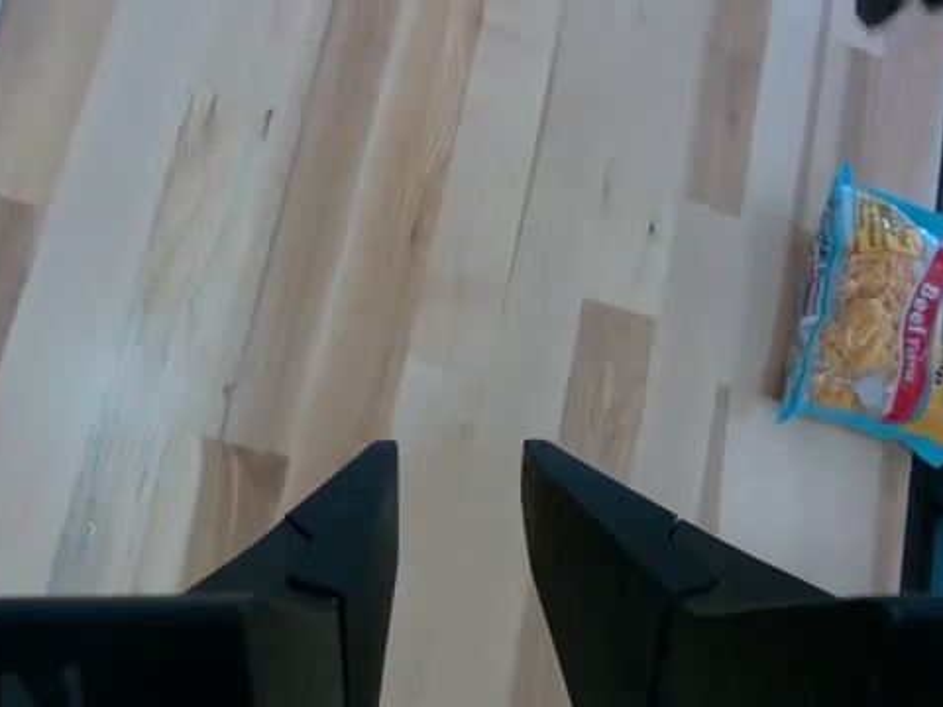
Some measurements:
How far back from the lens is the blue-edged packet at (881, 315)? Answer in a sentence. The z-distance from the camera to the blue-edged packet at (881, 315) is 33.1 cm.
Does the end effector need a leftward or rightward shift to align with the blue-edged packet at (881, 315)? Answer in a sentence. To grasp the blue-edged packet at (881, 315), the jaws have to slide right.
